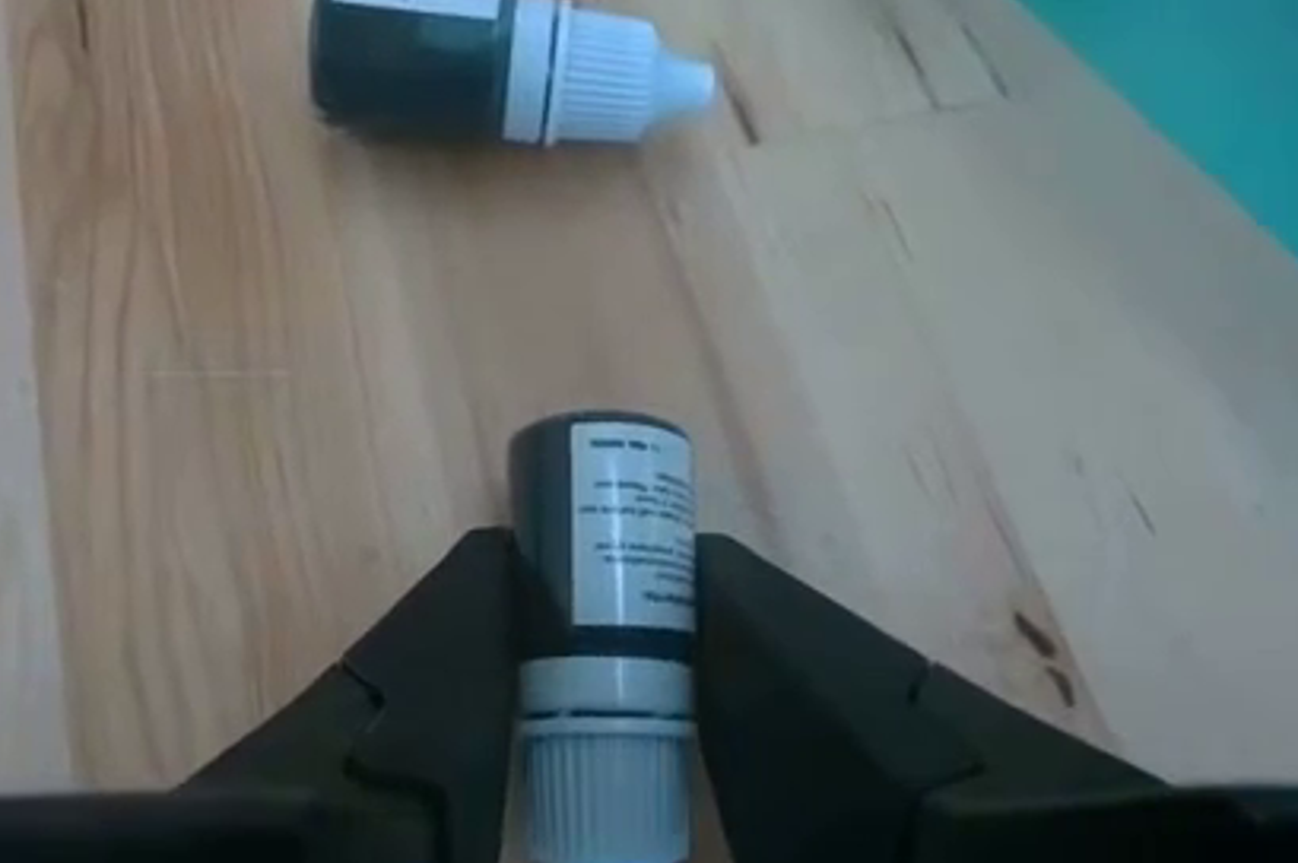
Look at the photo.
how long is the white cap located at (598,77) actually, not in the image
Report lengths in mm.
25 millimetres

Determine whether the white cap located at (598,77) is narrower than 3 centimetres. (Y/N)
Y

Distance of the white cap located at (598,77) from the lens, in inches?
4.8 inches

